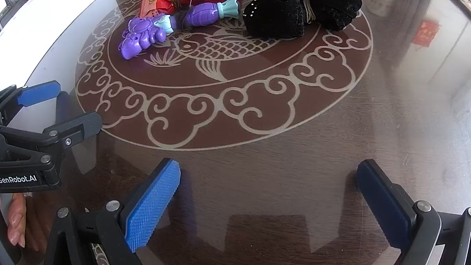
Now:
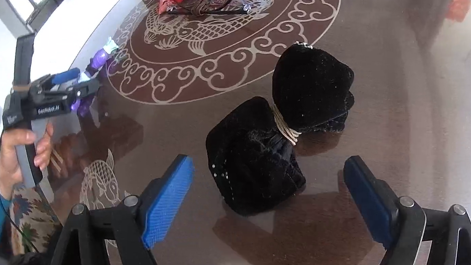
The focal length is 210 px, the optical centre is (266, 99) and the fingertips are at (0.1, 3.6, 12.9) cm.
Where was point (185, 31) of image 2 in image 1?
[187, 45]
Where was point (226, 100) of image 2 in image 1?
[274, 150]
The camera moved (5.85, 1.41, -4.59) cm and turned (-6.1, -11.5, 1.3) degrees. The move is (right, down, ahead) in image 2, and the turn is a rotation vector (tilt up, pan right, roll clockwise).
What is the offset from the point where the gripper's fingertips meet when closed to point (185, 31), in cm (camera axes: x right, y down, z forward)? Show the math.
In image 1: (187, 45)
Lens distortion: too large to triangulate
Estimated depth ≈ 22.0 cm
Right of the camera ≈ -9.4 cm
Down from the camera ≈ -7.9 cm
From the fingertips = (right, down, depth) - fingertips = (-9.4, -7.9, 22.0) - (0.1, 3.6, 12.9) = (-9.5, -11.5, 9.1) cm
Between the fingers? no
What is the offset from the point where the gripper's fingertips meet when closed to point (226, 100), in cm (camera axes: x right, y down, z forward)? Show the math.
In image 1: (274, 150)
Lens distortion: small
With the camera's turn undone = (274, 150) rotated by (6.1, 11.5, -1.3) degrees = (317, 127)
Disparity in x = 317 - 226 = 91 px
Pixels from centre = 317 - 266 = 51 px
Depth = (focal length · move right - pixels from centre · move ahead) / disparity = (210 · 5.85 - 51 · (-4.59)) / 91 = (1228.5 - (-234.09)) / 91 = 1462.59 / 91 = 16.1 cm
Right of the camera = (x - centre x) · depth / focal length = (226 - 266) · 16.1 / 210 = -3.1 cm
Down from the camera = (y - centre y) · depth / focal length = (100 - 99) · 16.1 / 210 = 0.1 cm
From the fingertips = (right, down, depth) - fingertips = (-3.1, 0.1, 16.1) - (0.1, 3.6, 12.9) = (-3.2, -3.5, 3.2) cm
Between the fingers? no
